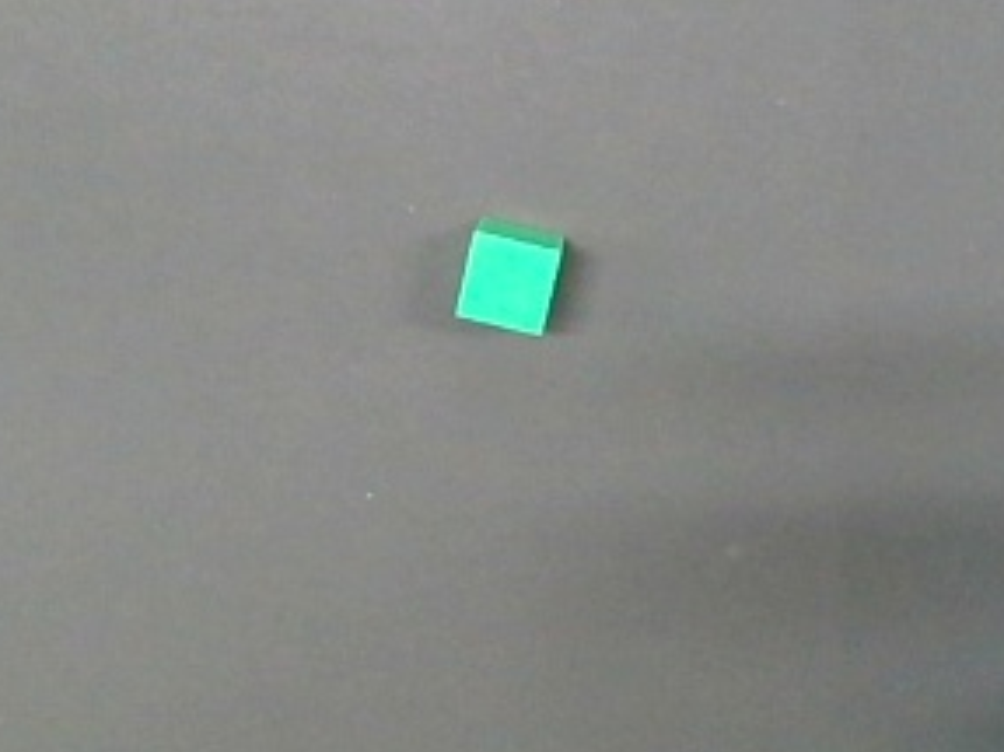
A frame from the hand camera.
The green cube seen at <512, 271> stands three centimetres high.
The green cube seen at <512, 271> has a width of four centimetres.
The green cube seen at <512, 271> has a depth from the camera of fifty-four centimetres.
